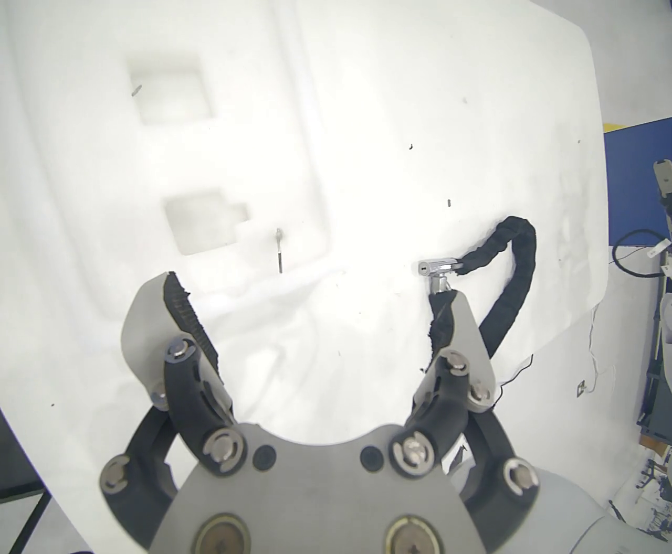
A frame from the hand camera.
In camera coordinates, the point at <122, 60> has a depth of 0.145 m.
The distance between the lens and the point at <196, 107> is 0.167 m.
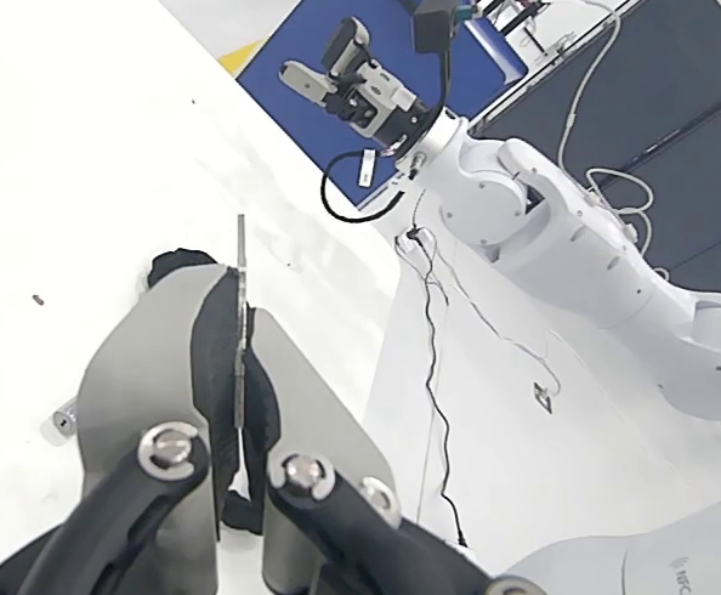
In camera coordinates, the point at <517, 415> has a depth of 2.575 m.
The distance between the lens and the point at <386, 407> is 1.845 m.
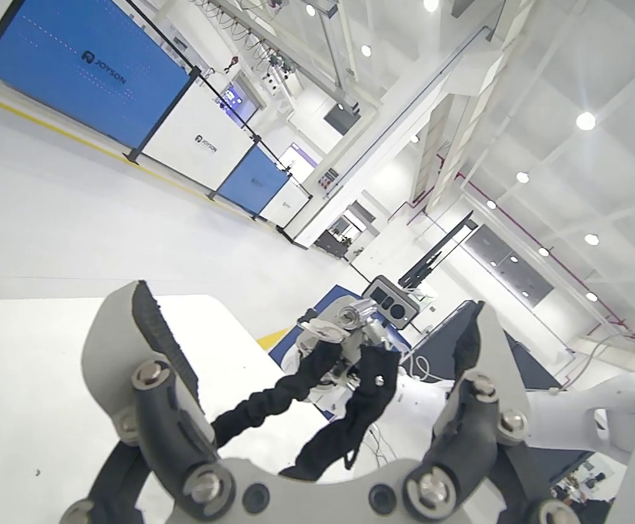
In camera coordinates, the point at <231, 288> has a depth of 2.612 m.
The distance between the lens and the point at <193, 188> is 4.286 m.
